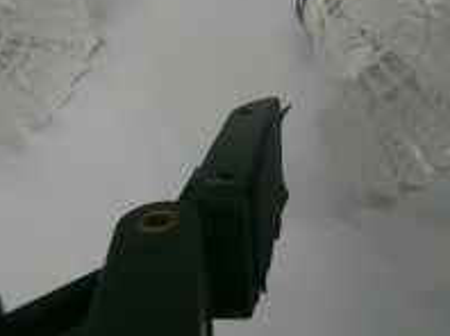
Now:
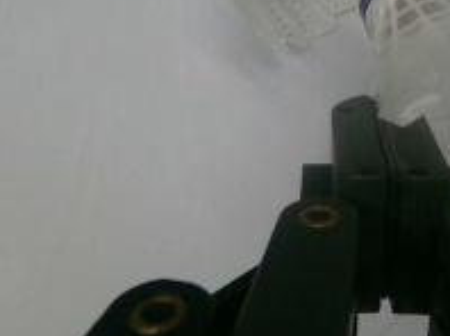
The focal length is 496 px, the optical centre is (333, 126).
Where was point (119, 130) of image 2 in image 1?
out of view
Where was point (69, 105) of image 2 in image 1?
out of view
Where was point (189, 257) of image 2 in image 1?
out of view
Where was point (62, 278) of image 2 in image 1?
out of view
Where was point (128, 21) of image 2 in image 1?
out of view
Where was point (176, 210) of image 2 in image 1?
out of view
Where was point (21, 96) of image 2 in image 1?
out of view
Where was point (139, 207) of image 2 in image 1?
out of view
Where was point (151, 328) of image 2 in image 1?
on the gripper
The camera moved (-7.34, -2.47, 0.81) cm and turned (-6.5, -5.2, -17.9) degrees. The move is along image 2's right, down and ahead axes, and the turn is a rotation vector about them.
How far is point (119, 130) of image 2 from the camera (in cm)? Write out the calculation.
Match in image 1: out of view, so can't triangulate
Depth ≈ 19.0 cm
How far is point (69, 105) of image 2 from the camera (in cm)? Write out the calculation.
Match in image 1: out of view, so can't triangulate
Depth ≈ 19.9 cm
